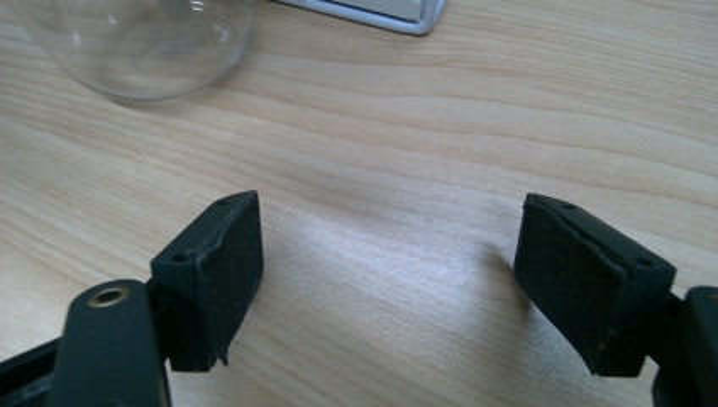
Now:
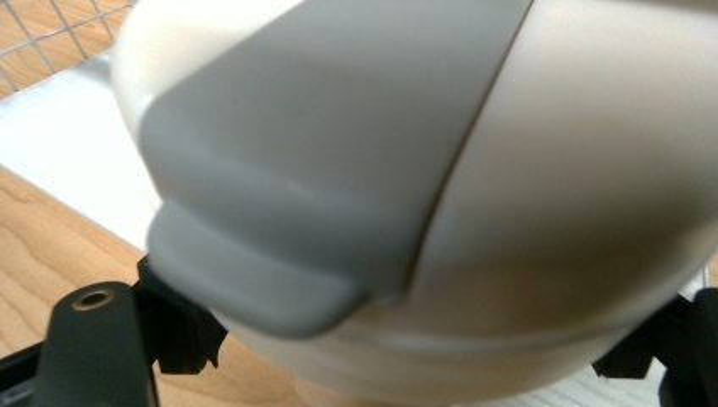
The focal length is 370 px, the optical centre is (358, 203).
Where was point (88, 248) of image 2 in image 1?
out of view
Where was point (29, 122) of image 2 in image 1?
out of view
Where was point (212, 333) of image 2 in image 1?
on the gripper
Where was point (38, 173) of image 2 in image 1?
out of view
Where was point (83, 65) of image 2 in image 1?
out of view
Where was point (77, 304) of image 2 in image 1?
on the gripper
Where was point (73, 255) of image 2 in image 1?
out of view
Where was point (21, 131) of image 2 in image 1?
out of view
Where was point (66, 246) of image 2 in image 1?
out of view
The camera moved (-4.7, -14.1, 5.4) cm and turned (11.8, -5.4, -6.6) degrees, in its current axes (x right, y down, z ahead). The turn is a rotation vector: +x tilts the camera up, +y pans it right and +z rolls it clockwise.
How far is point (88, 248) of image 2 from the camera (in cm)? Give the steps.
Match in image 1: out of view, so can't triangulate
Depth by eye ≈ 18.0 cm
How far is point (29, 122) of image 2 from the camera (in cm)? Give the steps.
Match in image 1: out of view, so can't triangulate
Depth by eye ≈ 22.2 cm
